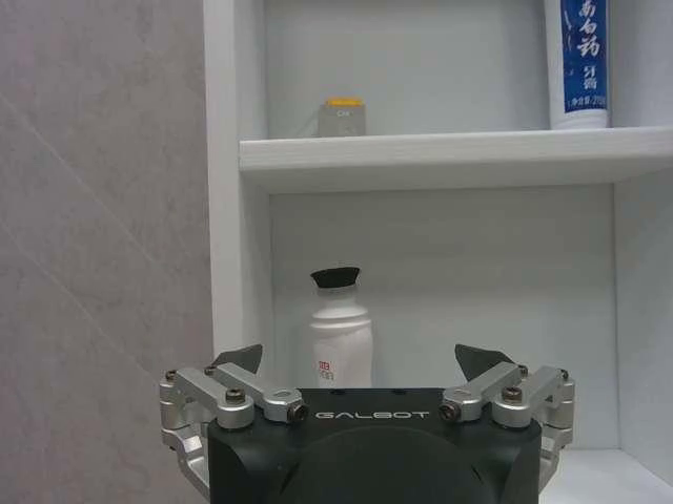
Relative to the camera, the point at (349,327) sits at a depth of twenty-six centimetres.
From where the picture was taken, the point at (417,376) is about thirty-two centimetres away.
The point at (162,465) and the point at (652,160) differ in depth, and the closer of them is the point at (652,160).
